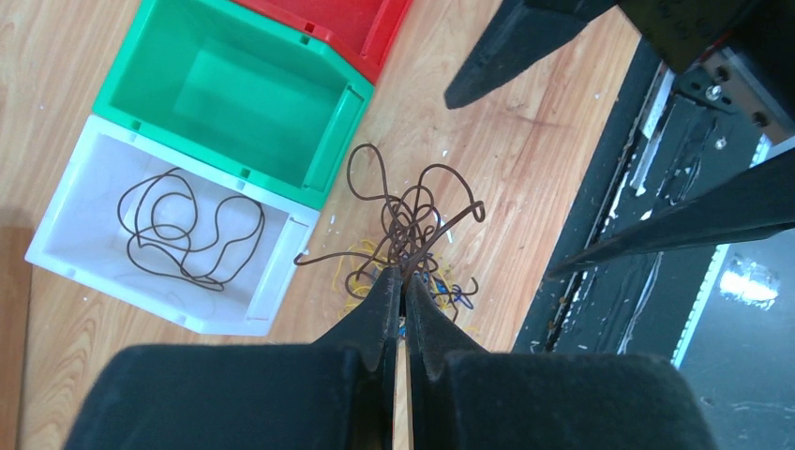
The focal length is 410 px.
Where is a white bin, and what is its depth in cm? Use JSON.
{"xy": [78, 247], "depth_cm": 32.3}
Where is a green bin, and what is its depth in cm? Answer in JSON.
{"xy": [227, 86], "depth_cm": 38.0}
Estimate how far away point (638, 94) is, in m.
0.41
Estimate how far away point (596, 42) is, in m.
0.40
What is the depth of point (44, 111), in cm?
37.3
